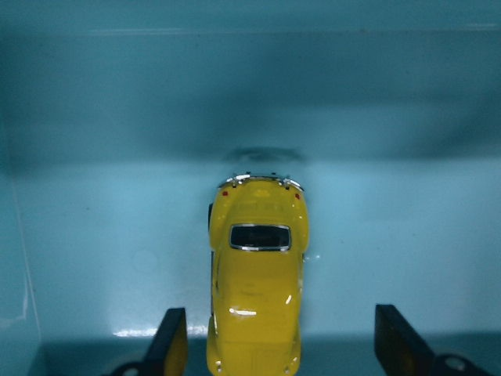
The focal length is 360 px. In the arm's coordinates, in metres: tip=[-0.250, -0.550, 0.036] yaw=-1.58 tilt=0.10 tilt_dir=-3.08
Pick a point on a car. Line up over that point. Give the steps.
Car: pixel (258, 213)
Spot straight below the gripper: (279, 321)
Error right in the picture ≈ -0.008 m
Error up in the picture ≈ 0.049 m
Picture right, in the arm's axes = (cos(yaw), sin(yaw)) = (cos(-1.58), sin(-1.58)) = (-0.009, -1.000)
Picture up, in the arm's axes = (-sin(yaw), cos(yaw)) = (1.000, -0.009)
Move = error right · picture right + error up · picture up = -0.008 · (-0.009, -1.000) + 0.049 · (1.000, -0.009) = (0.049, 0.008) m
Target = tip + move = (-0.250, -0.550) + (0.049, 0.008) = (-0.201, -0.542) m
Length of the move = √(0.049² + 0.008²) = 0.050 m
Already lined up (within 0.02 m)? 0.050 ≥ 0.02, so no
